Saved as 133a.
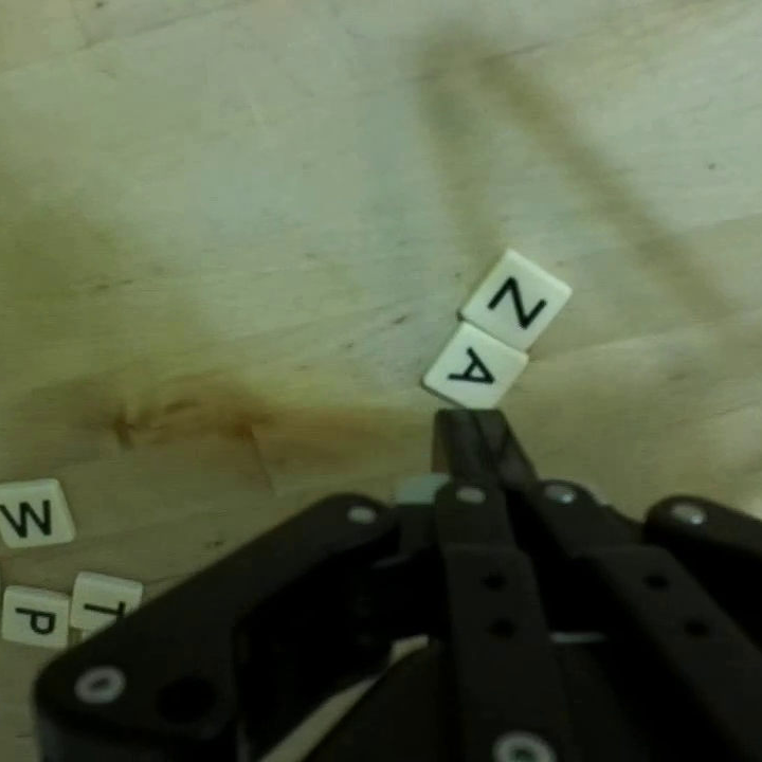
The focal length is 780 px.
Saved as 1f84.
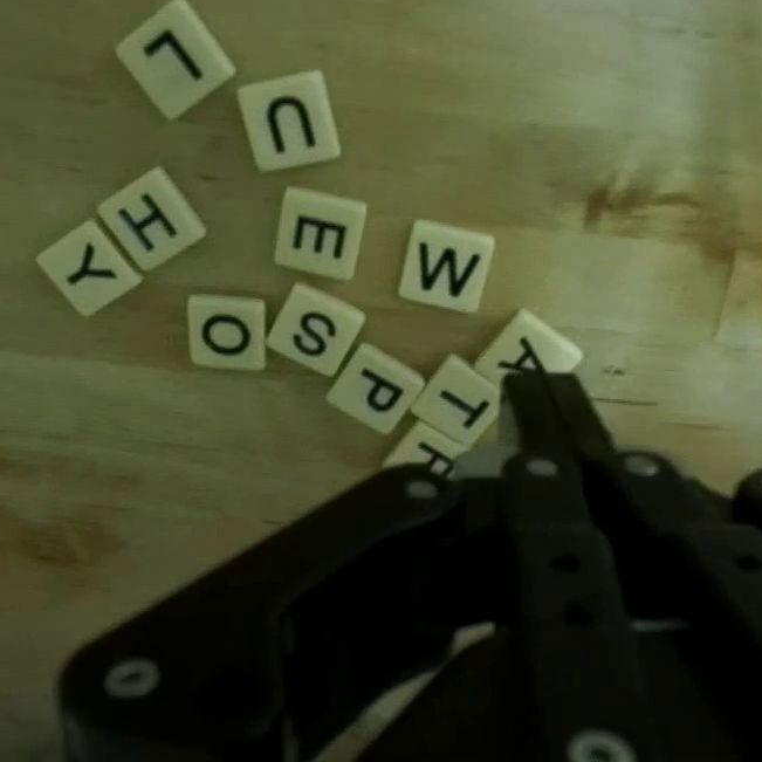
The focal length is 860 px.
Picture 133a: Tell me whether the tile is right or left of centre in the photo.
Right
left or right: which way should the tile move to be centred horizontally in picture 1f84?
Right
